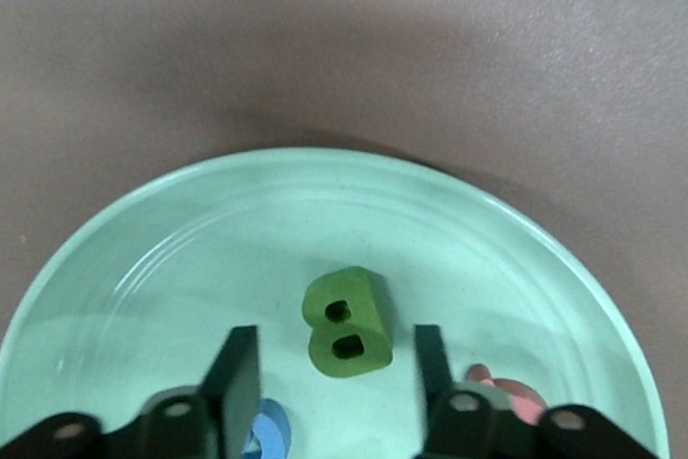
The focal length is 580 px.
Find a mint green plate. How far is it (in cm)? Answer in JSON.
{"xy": [215, 248], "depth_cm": 17.6}
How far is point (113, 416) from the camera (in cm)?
18.8
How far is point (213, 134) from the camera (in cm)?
17.7
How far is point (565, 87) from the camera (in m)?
0.17
